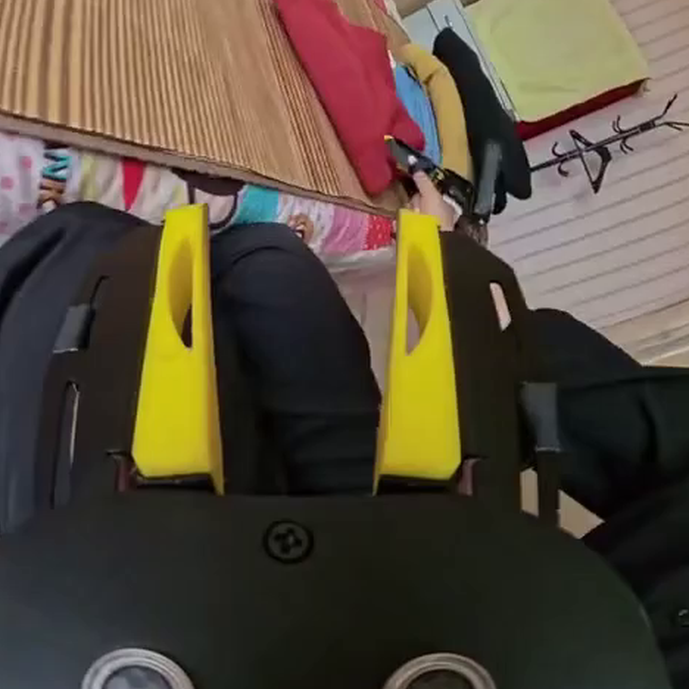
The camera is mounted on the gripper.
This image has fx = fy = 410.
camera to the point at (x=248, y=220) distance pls Around 412 millimeters.
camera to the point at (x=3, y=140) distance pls Around 182 millimeters.
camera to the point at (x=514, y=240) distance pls Around 2506 millimeters.
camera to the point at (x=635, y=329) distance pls Around 2226 millimeters.
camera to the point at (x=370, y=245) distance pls Around 672 millimeters.
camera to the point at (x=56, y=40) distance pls Around 201 millimeters.
